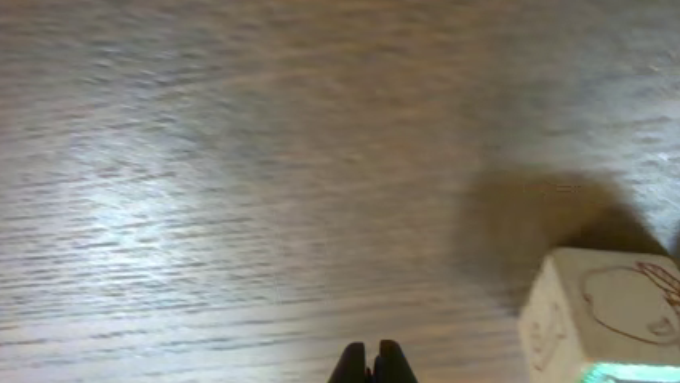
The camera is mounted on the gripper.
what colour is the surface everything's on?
brown
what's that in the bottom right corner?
it's a pale block with line drawings on its sides.
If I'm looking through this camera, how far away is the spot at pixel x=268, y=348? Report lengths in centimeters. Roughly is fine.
Estimated at 15 cm.
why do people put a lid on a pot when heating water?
it keeps the heat in so the water boils faster.
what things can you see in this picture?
a block with drawings, a wooden surface, gripper tips
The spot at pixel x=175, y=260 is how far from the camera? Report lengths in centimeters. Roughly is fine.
13 cm.
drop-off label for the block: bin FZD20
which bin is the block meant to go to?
bin FZD20
